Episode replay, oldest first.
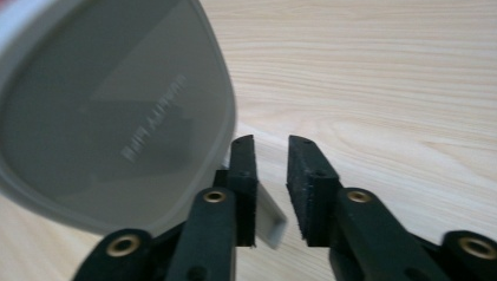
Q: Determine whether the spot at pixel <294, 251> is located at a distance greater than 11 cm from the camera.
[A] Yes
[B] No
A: [A]
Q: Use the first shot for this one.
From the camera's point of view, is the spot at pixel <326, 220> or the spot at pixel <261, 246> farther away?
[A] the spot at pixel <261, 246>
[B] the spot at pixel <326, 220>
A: [A]
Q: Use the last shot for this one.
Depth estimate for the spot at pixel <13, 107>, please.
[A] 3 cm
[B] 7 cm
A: [B]
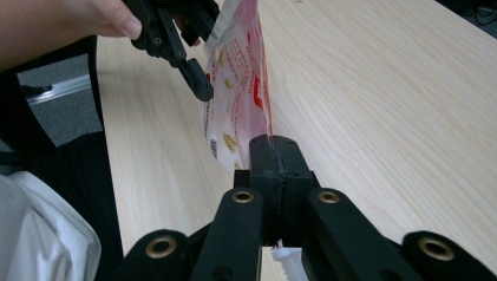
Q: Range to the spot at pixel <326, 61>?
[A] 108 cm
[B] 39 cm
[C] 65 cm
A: [B]
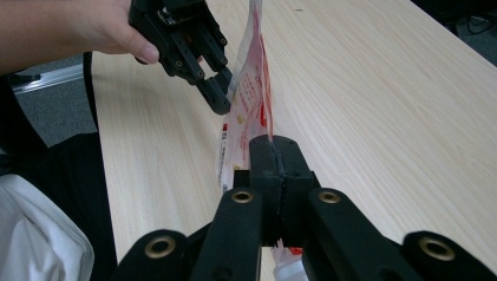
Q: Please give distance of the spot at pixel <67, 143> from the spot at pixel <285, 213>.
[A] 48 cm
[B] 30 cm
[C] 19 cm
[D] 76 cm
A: [A]
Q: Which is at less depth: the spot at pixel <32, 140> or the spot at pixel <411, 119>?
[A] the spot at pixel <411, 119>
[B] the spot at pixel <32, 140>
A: [A]
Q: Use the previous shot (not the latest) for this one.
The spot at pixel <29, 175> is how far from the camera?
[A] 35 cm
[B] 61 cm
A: [A]
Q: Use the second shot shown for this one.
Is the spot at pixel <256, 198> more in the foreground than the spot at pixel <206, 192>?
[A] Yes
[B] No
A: [A]
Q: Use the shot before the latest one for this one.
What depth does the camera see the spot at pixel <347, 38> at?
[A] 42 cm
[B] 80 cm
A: [A]
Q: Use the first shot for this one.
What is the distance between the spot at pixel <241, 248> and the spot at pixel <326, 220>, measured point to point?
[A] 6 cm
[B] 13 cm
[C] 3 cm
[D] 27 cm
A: [B]
